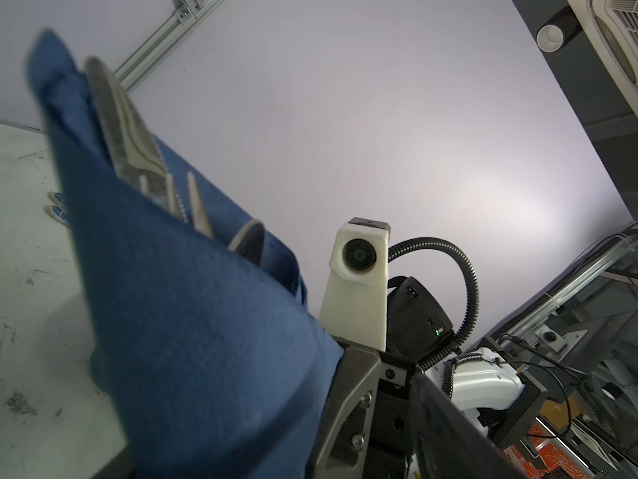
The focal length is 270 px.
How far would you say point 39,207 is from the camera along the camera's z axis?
1.309ft

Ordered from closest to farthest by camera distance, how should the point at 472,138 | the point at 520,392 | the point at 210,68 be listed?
the point at 520,392, the point at 210,68, the point at 472,138

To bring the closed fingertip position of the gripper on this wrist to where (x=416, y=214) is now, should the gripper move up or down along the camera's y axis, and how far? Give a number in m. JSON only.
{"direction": "up", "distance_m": 0.108}

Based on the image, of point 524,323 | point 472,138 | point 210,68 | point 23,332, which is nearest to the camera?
point 23,332

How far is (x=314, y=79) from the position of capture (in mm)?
620

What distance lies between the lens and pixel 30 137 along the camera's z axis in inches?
18.66

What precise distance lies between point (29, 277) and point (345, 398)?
0.420 m

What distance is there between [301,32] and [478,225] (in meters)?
0.607

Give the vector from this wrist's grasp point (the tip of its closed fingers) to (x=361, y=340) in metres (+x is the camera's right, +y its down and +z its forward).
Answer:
(0.032, 0.014, 0.090)

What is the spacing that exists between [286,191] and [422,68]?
414 millimetres

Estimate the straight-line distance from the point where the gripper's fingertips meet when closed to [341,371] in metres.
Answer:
0.053

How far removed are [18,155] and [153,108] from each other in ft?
0.845

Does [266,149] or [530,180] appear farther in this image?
[530,180]

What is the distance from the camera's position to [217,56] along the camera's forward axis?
0.597m

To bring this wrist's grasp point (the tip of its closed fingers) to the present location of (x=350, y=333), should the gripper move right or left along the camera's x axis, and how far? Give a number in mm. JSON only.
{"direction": "right", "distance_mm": 24}

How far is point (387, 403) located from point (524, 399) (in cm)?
30.0

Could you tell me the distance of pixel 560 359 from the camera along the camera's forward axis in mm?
656

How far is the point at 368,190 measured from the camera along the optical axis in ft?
2.186

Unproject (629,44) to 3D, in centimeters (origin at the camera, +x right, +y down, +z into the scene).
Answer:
(162.9, -95.3, 143.7)

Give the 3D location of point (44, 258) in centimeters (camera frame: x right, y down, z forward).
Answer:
(-37.2, 2.4, 35.5)

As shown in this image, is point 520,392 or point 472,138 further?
point 472,138

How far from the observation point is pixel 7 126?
0.446 m

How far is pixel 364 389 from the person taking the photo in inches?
5.67

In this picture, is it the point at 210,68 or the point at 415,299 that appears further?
the point at 210,68

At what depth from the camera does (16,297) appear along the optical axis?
0.981 ft

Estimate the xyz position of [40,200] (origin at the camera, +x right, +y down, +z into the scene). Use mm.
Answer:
(-436, -57, 409)

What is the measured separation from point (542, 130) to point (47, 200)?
102.0 cm
